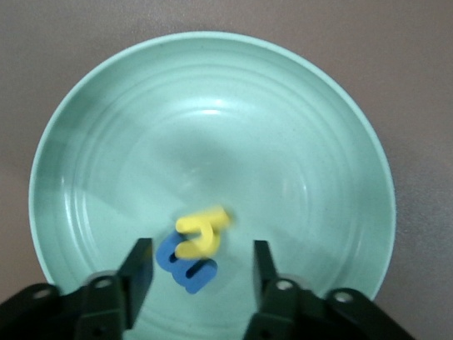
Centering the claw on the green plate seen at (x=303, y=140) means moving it 5.6 cm to the right and 6.2 cm up.
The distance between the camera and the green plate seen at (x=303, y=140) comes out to 18.3 cm.
